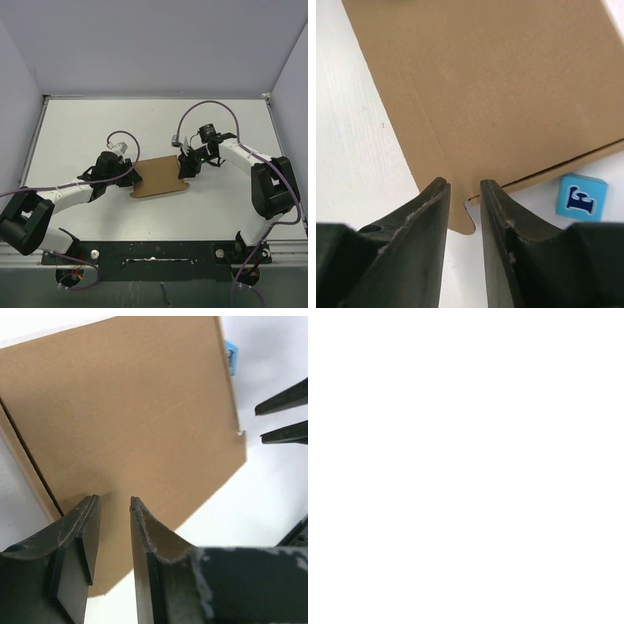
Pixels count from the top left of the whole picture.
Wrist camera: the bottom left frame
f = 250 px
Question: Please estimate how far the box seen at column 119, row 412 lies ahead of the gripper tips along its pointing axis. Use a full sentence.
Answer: The axial distance from the jaws to the box seen at column 119, row 412 is 0.055m.

